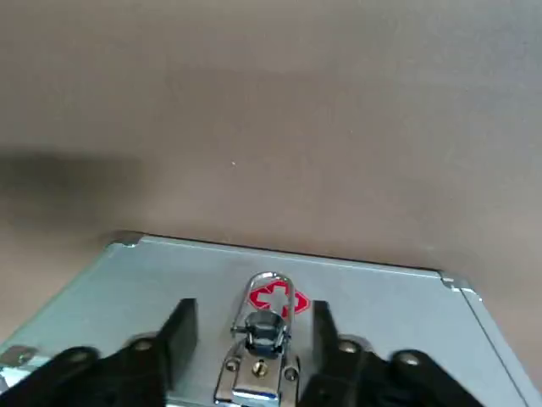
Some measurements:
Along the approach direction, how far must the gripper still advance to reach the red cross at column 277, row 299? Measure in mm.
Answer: about 21 millimeters
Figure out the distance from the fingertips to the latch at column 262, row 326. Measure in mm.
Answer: about 19 millimeters
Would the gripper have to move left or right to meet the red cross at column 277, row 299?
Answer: right
